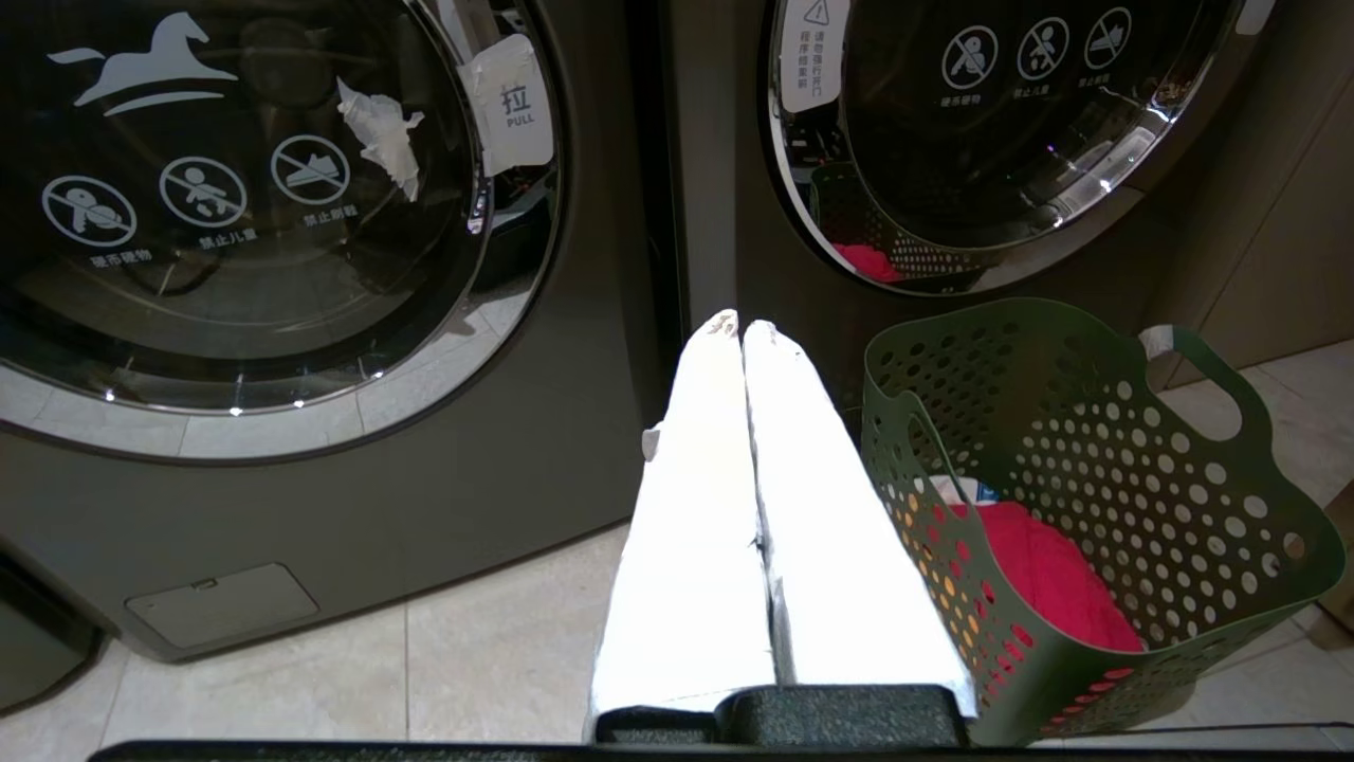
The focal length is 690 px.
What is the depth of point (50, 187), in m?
0.473
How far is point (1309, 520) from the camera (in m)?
0.539
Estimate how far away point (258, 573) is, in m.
0.748
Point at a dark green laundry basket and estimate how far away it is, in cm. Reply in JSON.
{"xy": [1210, 546], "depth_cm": 62.2}
